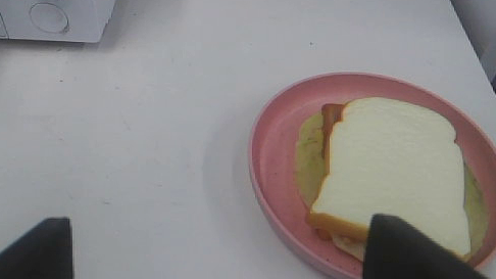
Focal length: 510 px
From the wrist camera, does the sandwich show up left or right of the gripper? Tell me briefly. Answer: Right for the sandwich.
